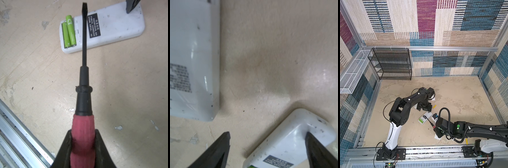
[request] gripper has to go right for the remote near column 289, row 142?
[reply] Yes.
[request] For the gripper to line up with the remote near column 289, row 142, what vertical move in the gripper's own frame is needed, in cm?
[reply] 0.9 centimetres down.
